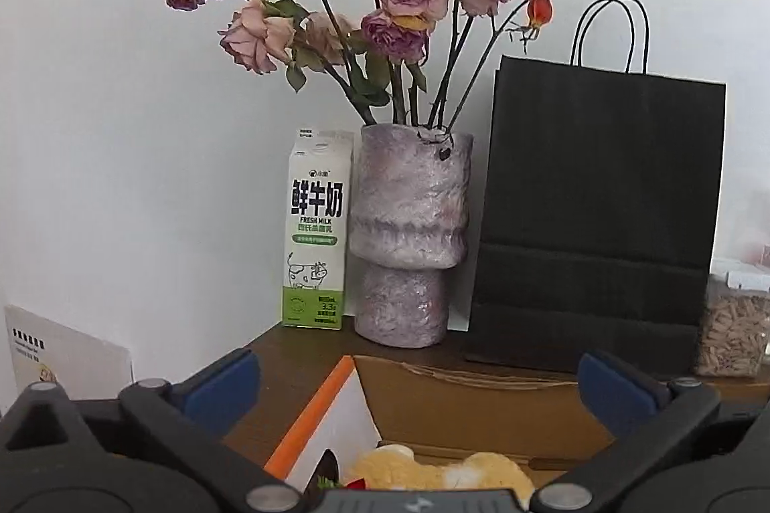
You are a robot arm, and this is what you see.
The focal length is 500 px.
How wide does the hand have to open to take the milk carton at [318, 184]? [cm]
~7.0 centimeters.

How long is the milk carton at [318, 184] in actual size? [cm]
~22.8 centimeters.

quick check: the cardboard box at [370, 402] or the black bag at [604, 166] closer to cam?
The cardboard box.

